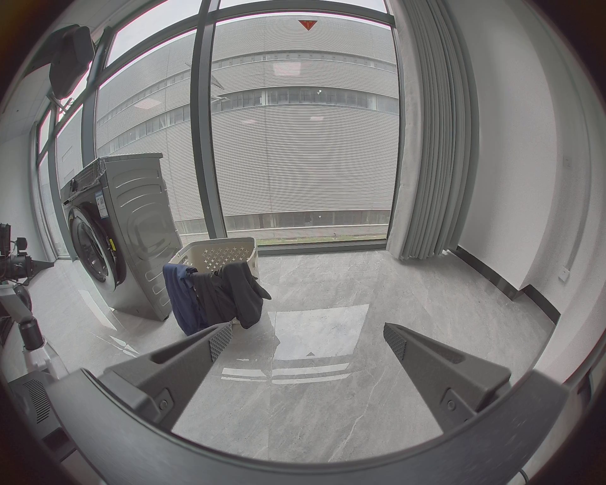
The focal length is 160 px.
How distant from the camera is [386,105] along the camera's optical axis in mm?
938

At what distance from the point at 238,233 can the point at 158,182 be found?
0.72 meters

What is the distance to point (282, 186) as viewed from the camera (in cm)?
117.6

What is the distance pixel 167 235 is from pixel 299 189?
0.93 metres

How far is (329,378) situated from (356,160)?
131.4 cm

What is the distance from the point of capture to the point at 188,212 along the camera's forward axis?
1164mm

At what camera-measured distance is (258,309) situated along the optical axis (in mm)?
609

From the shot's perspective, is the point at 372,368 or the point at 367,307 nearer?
the point at 372,368

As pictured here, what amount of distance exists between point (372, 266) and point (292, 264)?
58.2 centimetres

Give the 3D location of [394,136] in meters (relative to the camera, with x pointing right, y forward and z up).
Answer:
(0.714, 1.047, 0.828)

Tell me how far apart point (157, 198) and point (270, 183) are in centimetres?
75.1

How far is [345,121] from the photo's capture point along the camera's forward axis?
3.260ft

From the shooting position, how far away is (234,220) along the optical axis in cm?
126.0

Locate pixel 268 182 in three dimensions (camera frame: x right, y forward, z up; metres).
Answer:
(-0.257, 1.155, 0.441)

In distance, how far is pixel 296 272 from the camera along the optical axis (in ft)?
3.62

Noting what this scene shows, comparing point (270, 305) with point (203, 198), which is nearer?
point (270, 305)

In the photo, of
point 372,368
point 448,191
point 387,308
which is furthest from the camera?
point 448,191

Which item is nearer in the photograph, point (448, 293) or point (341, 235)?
point (448, 293)

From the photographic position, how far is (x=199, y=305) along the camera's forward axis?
57.9cm

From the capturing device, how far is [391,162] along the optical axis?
1.14m

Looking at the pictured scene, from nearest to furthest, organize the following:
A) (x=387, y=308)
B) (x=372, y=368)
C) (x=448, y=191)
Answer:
1. (x=372, y=368)
2. (x=387, y=308)
3. (x=448, y=191)

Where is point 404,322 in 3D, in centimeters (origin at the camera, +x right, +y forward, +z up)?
(49.8, 68.1, -39.3)

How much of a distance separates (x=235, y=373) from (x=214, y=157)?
1310 millimetres
